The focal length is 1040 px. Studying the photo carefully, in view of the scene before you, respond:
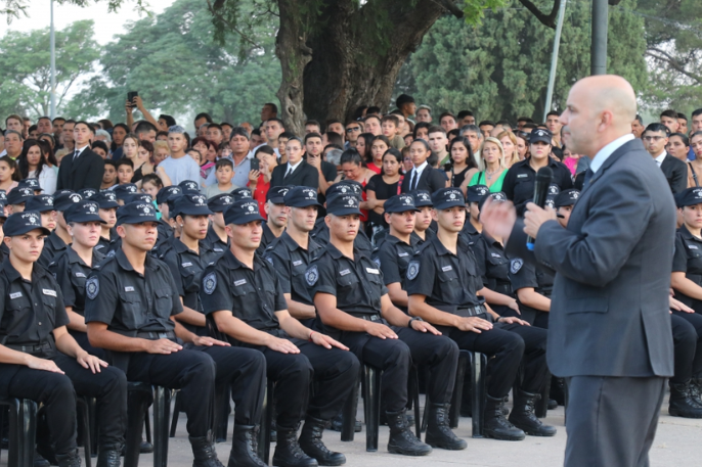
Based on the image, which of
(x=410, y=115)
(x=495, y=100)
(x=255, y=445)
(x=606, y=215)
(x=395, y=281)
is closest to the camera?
(x=606, y=215)

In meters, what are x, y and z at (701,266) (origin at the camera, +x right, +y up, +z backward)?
(2.95, -0.28, -8.75)

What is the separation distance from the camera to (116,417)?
5.83 metres

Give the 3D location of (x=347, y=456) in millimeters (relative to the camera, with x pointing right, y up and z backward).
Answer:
(-23, -1418, -6627)

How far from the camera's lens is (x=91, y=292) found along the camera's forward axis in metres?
6.11

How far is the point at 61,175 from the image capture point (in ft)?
38.1

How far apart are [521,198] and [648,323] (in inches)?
237

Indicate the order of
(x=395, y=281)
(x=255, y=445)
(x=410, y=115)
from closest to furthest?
(x=255, y=445) → (x=395, y=281) → (x=410, y=115)

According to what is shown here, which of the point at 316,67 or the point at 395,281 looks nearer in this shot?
the point at 395,281

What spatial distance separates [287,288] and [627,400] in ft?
13.5

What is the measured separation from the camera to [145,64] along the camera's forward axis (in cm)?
4985

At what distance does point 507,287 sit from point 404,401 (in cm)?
208

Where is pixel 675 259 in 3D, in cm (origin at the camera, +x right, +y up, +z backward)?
(270, -21, -864)

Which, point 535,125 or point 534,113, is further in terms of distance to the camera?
point 534,113

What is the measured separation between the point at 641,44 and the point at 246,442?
37730mm

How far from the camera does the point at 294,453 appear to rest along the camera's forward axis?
6281 millimetres

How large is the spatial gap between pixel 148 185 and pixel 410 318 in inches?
163

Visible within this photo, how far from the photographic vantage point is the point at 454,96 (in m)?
39.3

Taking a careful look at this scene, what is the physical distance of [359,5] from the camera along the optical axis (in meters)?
13.7

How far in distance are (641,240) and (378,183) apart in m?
7.17

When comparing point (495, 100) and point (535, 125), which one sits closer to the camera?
point (535, 125)

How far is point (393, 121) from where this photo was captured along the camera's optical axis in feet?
40.0

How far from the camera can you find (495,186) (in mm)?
9907
